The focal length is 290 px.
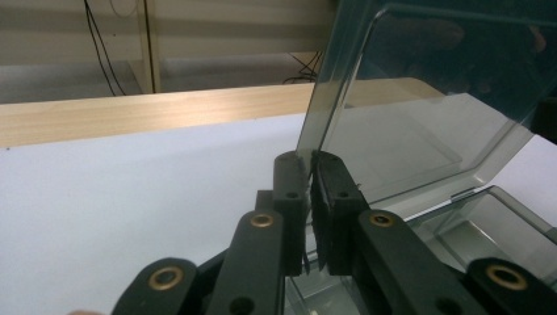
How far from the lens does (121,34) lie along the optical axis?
115.2 centimetres

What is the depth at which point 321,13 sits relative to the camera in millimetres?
1636

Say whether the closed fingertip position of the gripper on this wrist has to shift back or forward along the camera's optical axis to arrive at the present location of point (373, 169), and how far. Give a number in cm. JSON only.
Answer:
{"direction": "forward", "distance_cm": 6.6}

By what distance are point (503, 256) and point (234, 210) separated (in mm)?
216

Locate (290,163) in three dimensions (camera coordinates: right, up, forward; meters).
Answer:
(0.004, -0.002, 0.102)

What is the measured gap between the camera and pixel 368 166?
0.175 metres

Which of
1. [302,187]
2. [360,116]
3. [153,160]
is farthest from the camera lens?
[153,160]

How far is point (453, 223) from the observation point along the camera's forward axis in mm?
238

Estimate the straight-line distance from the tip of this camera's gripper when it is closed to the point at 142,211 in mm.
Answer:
133

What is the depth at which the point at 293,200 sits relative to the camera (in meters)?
0.079

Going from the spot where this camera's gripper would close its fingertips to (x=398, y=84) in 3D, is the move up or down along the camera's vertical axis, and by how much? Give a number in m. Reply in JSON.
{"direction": "up", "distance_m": 0.041}

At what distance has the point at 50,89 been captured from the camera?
1.285 metres

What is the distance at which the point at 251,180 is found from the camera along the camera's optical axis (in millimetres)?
236

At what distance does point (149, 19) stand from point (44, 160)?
1.201 m

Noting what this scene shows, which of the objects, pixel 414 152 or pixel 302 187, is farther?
pixel 414 152

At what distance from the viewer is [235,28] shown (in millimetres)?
1423

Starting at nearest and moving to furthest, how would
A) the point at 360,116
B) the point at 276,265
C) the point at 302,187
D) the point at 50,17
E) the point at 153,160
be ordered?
the point at 276,265 → the point at 302,187 → the point at 360,116 → the point at 153,160 → the point at 50,17

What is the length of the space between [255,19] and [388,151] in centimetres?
146.4

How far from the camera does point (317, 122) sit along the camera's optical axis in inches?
3.91

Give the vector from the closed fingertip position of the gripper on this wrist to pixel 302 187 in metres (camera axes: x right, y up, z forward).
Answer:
(-0.002, -0.001, -0.029)

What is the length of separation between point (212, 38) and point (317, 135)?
1.457 m

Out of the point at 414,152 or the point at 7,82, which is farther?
the point at 7,82

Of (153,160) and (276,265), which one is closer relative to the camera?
(276,265)

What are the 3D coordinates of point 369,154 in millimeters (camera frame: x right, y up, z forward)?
(53, 2, 167)

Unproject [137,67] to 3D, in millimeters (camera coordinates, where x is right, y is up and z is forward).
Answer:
(-690, 439, 1380)

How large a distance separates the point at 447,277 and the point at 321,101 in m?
0.061

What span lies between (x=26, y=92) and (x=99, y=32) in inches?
18.72
